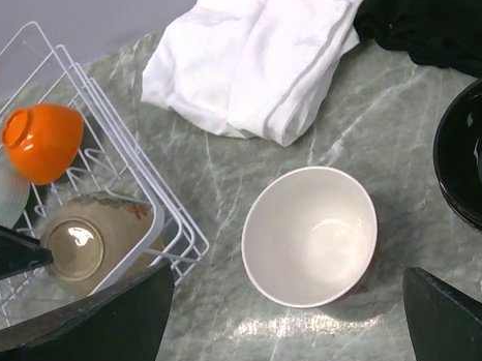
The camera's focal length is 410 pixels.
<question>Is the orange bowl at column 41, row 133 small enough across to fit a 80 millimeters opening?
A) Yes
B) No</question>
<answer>B</answer>
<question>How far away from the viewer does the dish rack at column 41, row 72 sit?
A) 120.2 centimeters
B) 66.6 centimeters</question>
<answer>B</answer>
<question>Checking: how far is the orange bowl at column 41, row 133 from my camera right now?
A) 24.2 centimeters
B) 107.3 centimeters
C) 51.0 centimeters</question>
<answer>C</answer>
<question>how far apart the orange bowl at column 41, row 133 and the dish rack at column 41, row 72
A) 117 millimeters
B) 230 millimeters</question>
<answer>B</answer>
